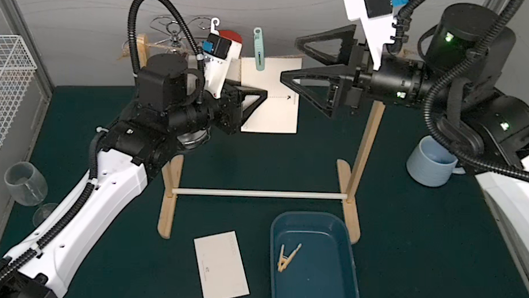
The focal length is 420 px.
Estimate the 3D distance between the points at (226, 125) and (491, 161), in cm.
36.1
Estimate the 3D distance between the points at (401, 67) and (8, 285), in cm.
50.7
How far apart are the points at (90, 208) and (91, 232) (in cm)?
2.7
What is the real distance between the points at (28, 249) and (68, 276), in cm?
5.1
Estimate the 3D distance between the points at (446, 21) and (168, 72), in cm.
33.4
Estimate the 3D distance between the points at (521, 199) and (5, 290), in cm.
55.2
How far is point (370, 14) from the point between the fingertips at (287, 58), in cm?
12.1
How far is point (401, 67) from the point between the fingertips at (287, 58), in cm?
13.7
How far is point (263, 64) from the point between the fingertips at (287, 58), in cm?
15.6
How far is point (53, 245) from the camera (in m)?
0.446
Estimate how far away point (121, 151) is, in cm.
54.2
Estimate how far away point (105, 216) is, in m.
0.500
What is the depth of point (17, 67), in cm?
75.3
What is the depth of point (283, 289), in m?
0.861
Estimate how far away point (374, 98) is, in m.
0.503
